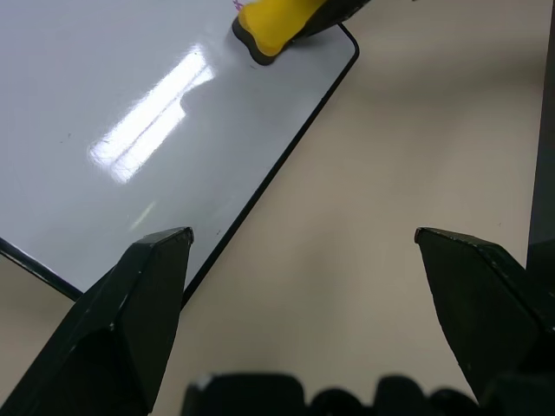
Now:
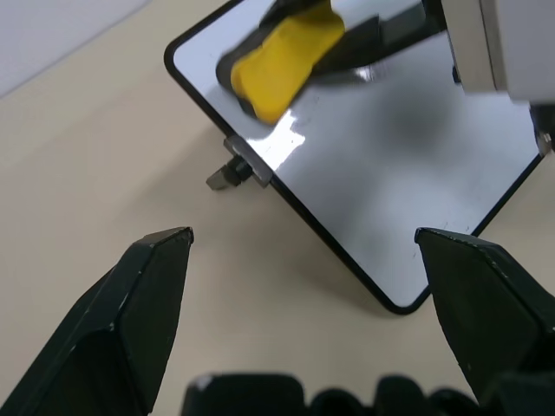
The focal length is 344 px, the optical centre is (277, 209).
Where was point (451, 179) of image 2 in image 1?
[198, 186]
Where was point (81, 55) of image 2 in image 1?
out of view
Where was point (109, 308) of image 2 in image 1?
on the gripper
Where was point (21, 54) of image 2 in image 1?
out of view
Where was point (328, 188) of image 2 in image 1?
[35, 217]
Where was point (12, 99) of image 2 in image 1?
out of view
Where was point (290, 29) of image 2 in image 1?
out of view
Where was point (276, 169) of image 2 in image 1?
out of view
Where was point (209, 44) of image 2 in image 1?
out of view
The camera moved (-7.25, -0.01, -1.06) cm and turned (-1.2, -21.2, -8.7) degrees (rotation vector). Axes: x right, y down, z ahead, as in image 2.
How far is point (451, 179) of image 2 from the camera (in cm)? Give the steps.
In image 1: (198, 186)
Lens distortion: small
With the camera's turn undone = (198, 186) rotated by (1.2, 21.2, 8.7) degrees = (331, 177)
Disparity in x = 331 - 451 = -120 px
Pixels from centre = 331 - 277 = 54 px
Depth = (focal length · move right - pixels from centre · move ahead) / disparity = (344 · (-7.25) - 54 · (-1.06)) / (-120) = (-2494 - (-57.24)) / (-120) = -2436.76 / (-120) = 20.3 cm
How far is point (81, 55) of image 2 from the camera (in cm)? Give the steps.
In image 1: out of view, so can't triangulate
Depth by eye ≈ 31.2 cm
